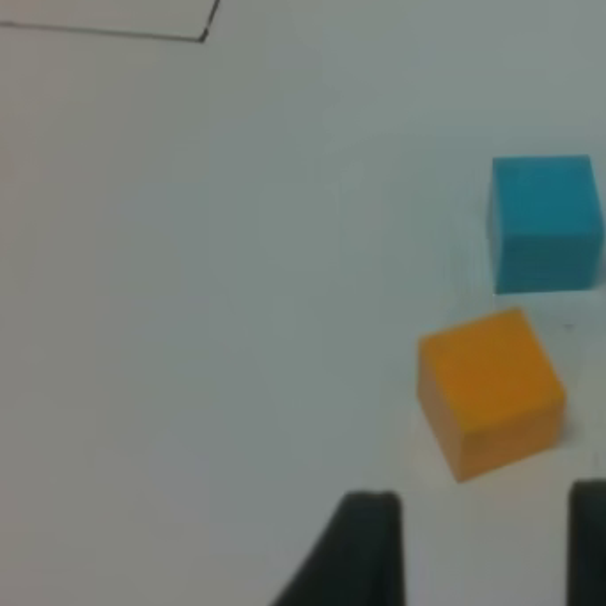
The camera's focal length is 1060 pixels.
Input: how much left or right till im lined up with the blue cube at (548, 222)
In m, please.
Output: right 0.04
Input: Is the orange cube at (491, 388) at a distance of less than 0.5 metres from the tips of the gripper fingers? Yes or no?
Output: yes
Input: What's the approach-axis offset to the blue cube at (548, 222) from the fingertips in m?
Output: 0.29
